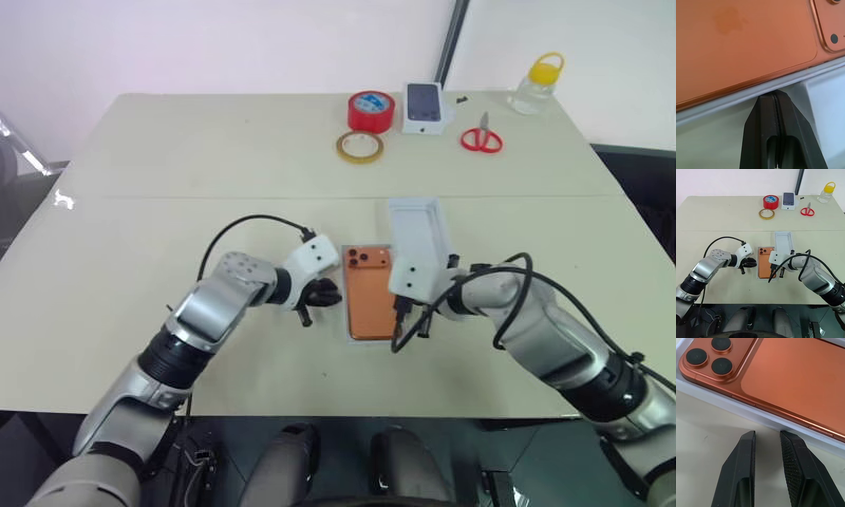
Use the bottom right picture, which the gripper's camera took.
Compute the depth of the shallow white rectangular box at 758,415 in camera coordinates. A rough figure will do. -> 9 cm
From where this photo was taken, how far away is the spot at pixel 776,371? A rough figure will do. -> 9 cm
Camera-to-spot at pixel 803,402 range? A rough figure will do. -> 9 cm
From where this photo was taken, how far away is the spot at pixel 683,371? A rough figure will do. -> 9 cm
